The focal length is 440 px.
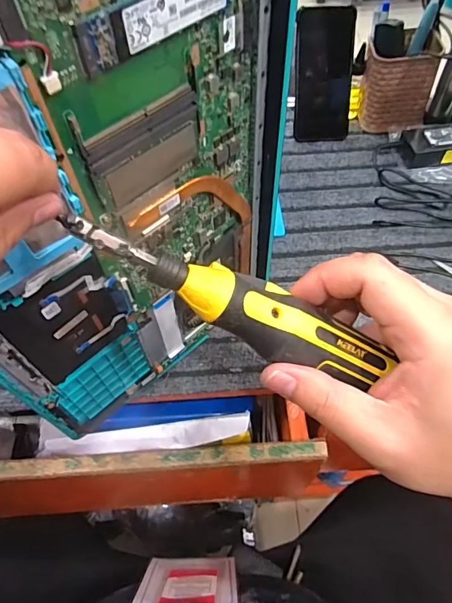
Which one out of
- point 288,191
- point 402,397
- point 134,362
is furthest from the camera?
point 288,191

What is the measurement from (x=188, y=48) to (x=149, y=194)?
7.9 centimetres

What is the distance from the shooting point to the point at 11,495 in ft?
1.687

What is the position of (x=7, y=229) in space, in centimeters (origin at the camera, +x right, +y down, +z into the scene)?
(-7.5, -2.5, 15.3)

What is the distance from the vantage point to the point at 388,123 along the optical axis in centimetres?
61.3

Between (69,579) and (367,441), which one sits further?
(69,579)

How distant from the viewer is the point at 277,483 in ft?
1.899

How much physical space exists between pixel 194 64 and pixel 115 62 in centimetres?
4.8

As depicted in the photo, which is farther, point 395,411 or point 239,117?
point 239,117

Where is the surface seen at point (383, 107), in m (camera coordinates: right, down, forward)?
(0.215, -0.265, 0.596)

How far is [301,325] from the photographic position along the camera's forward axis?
0.218 metres

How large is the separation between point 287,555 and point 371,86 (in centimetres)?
60.9

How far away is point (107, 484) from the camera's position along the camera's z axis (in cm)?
56.9

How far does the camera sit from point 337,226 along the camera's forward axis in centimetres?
53.8

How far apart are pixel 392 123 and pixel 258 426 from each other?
1.481ft

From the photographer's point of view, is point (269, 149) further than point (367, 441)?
Yes

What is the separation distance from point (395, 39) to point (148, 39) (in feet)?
1.600

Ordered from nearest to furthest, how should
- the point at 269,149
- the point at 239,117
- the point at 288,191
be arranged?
1. the point at 239,117
2. the point at 269,149
3. the point at 288,191

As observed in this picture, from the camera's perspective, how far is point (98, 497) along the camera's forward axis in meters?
0.565

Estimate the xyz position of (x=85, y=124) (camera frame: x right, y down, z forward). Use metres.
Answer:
(-0.064, -0.081, 0.201)

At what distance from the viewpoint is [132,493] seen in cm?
58.1

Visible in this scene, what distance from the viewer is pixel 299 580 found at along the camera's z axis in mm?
513

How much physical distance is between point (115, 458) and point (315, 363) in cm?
26.1
